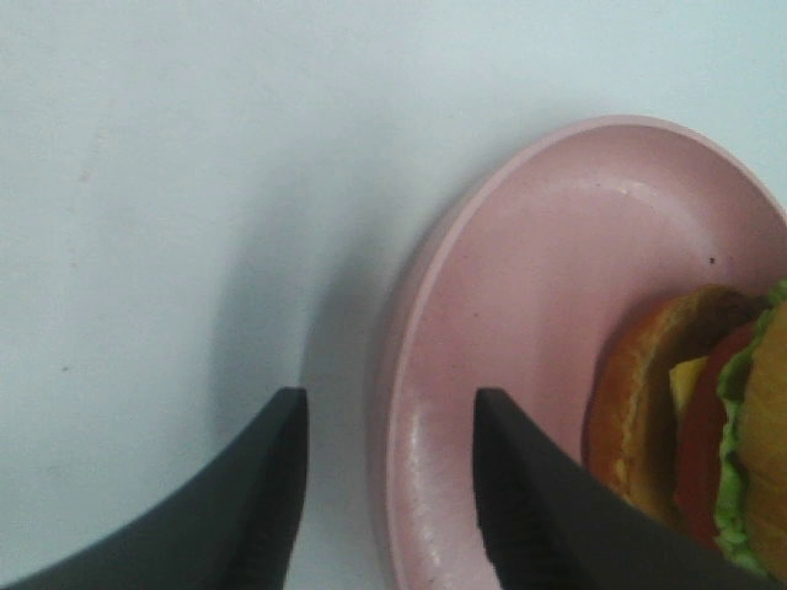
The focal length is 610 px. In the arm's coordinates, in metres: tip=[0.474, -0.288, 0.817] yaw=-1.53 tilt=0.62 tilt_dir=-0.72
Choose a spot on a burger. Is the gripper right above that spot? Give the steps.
Burger: at (686, 418)
Where the gripper would land: (297, 394)
Error right in the image ~ 0.099 m
Error up in the image ~ -0.007 m
Image right, in the arm's axes = (cos(yaw), sin(yaw)) = (cos(-1.53), sin(-1.53)) = (0.041, -0.999)
Image up, in the arm's axes = (-sin(yaw), cos(yaw)) = (0.999, 0.041)
Move = error right * image right + error up * image up = 0.099 * (0.041, -0.999) + (-0.007) * (0.999, 0.041) = (-0.003, -0.099) m
Goal = tip + move = (0.474, -0.288) + (-0.003, -0.099) = (0.471, -0.387) m
Distance to move = sqrt((-0.003)**2 + (-0.099)**2) = 0.099 m
Lined up (within 0.02 m)? 0.099 >= 0.02, so no
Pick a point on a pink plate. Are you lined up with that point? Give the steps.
Pink plate: at (619, 214)
Where the gripper would land: (297, 394)
Error right in the image ~ 0.120 m
Error up in the image ~ 0.059 m
Image right, in the arm's axes = (cos(yaw), sin(yaw)) = (cos(-1.53), sin(-1.53)) = (0.041, -0.999)
Image up, in the arm's axes = (-sin(yaw), cos(yaw)) = (0.999, 0.041)
Move = error right * image right + error up * image up = 0.120 * (0.041, -0.999) + 0.059 * (0.999, 0.041) = (0.064, -0.117) m
Goal = tip + move = (0.474, -0.288) + (0.064, -0.117) = (0.538, -0.405) m
Distance to move = sqrt(0.064**2 + (-0.117)**2) = 0.133 m
Lined up (within 0.02 m)? 0.133 >= 0.02, so no
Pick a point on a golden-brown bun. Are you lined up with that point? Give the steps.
Golden-brown bun: at (764, 411)
Where the gripper would land: (297, 394)
Error right in the image ~ 0.098 m
Error up in the image ~ -0.001 m
Image right, in the arm's axes = (cos(yaw), sin(yaw)) = (cos(-1.53), sin(-1.53)) = (0.041, -0.999)
Image up, in the arm's axes = (-sin(yaw), cos(yaw)) = (0.999, 0.041)
Move = error right * image right + error up * image up = 0.098 * (0.041, -0.999) + (-0.001) * (0.999, 0.041) = (0.003, -0.098) m
Goal = tip + move = (0.474, -0.288) + (0.003, -0.098) = (0.477, -0.386) m
Distance to move = sqrt(0.003**2 + (-0.098)**2) = 0.098 m
Lined up (within 0.02 m)? 0.098 >= 0.02, so no
